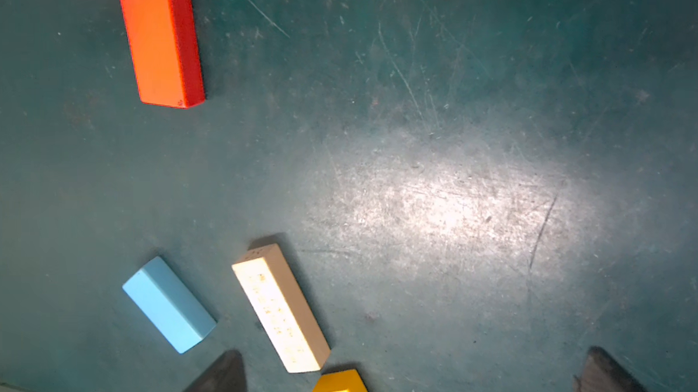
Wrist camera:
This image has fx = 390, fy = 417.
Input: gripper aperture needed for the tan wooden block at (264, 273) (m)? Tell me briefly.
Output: 0.029 m
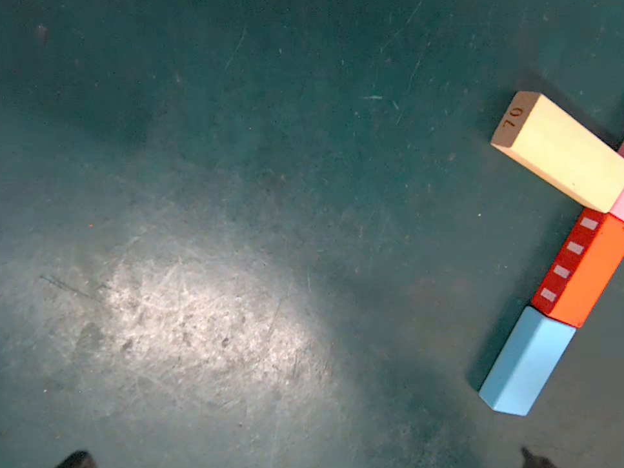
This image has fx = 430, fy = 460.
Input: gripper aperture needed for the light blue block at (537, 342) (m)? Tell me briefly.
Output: 0.029 m
